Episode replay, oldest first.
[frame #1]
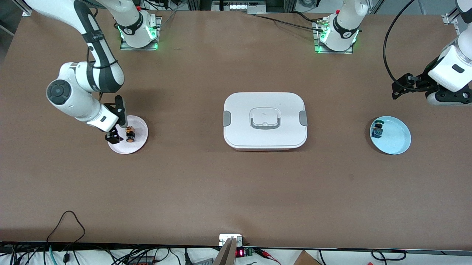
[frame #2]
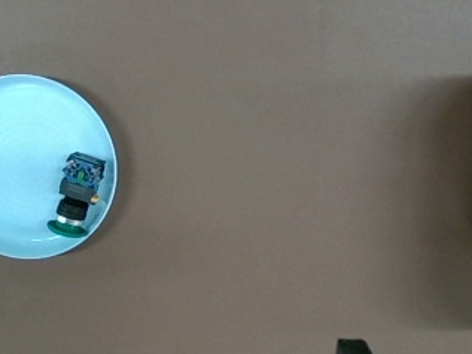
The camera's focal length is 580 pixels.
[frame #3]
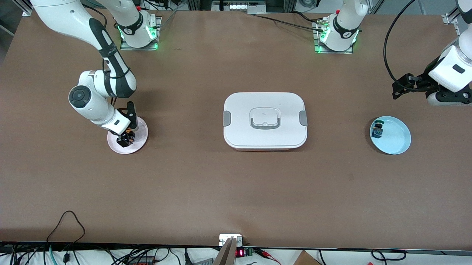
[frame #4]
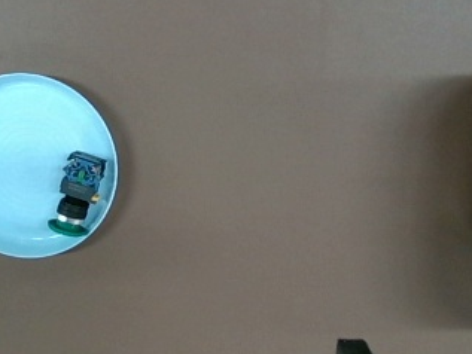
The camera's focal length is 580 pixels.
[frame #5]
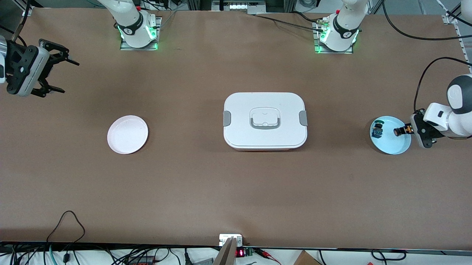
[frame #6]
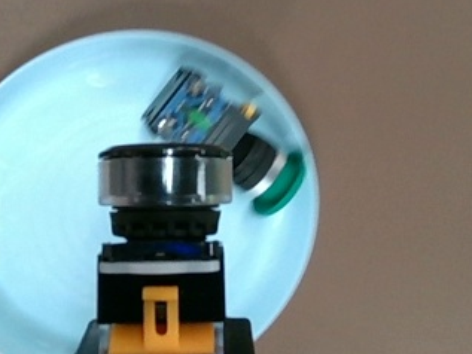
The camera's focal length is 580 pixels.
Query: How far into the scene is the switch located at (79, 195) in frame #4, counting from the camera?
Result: It's roughly 0.546 metres from the lens.
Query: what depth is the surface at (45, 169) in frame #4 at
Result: I'd estimate 0.571 metres.
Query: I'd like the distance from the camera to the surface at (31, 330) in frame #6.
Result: I'd say 0.292 metres.
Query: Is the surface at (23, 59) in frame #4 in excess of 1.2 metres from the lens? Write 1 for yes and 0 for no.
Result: 0
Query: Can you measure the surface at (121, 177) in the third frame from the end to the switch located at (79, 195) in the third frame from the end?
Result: Straight line: 0.048 metres.
